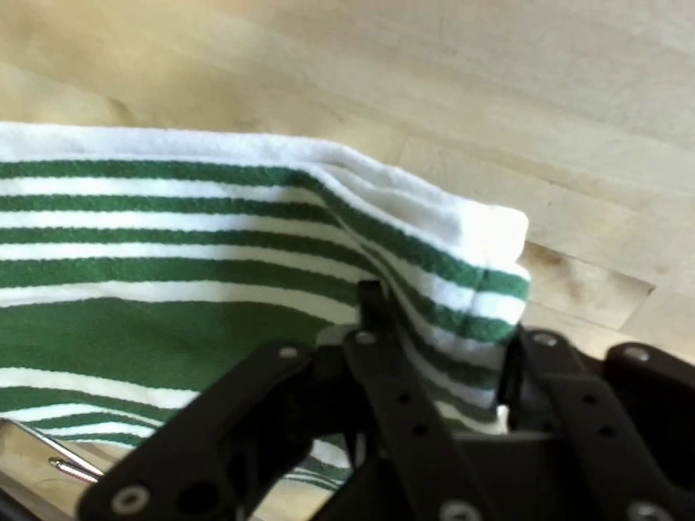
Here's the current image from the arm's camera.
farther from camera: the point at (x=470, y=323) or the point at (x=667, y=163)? the point at (x=667, y=163)
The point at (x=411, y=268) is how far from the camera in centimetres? approx. 14.1 centimeters
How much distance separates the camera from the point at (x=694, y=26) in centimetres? approx. 14.4 centimeters
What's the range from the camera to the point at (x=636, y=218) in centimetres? approx. 17.6 centimeters
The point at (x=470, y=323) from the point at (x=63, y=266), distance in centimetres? approx. 14.6 centimeters
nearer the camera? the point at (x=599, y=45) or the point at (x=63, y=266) the point at (x=599, y=45)
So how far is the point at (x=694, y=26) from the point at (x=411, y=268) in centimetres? approx. 9.8 centimeters
